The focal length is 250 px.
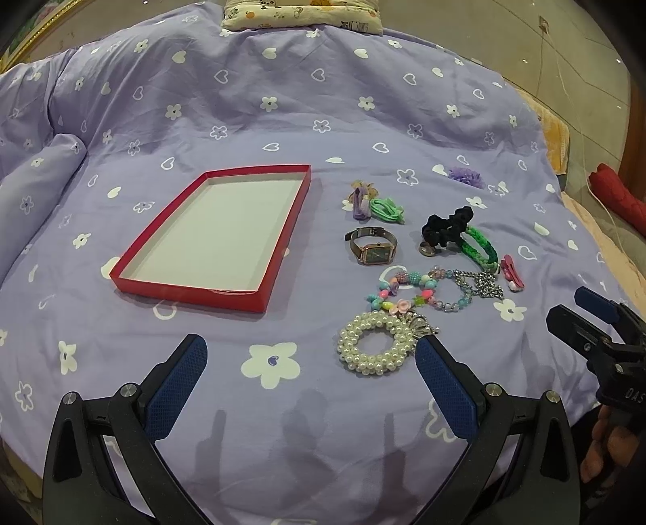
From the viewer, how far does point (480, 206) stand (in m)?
0.374

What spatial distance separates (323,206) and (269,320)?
0.204 metres

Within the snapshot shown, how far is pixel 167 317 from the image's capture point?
221 millimetres

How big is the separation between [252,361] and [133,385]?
0.370 feet

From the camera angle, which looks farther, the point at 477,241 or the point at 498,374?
the point at 477,241

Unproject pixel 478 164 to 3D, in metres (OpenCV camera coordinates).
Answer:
(0.460, -0.281, 0.533)

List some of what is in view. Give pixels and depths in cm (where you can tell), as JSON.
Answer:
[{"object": "purple flower hair tie", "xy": [466, 176]}, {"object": "black scrunchie", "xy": [445, 226], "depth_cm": 28.2}, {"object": "green braided band", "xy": [480, 247]}, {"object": "silver chain", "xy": [483, 282]}, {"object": "pearl bracelet", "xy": [376, 343]}, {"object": "bead bracelet", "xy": [403, 292]}]

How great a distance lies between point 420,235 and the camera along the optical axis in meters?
0.311

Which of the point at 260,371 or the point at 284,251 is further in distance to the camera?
the point at 284,251

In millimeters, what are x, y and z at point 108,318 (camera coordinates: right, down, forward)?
(-234, 60, 212)

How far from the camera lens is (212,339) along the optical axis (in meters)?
0.193

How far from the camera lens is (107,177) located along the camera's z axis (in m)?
0.437

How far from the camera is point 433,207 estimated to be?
14.25 inches

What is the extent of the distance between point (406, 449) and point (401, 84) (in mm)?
718

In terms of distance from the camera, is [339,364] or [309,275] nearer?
[339,364]

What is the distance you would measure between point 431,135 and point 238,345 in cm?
65.5

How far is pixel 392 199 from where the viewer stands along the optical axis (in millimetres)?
372

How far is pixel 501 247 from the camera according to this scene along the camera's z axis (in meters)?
0.294
